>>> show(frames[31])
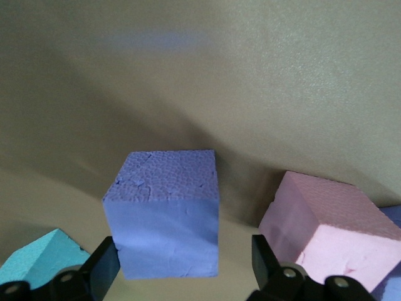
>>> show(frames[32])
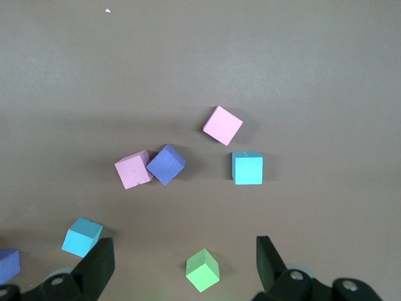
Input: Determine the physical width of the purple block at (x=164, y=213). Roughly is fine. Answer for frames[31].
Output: 2 inches.
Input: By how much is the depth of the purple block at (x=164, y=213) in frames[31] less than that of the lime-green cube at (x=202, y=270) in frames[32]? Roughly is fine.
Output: 18 inches.
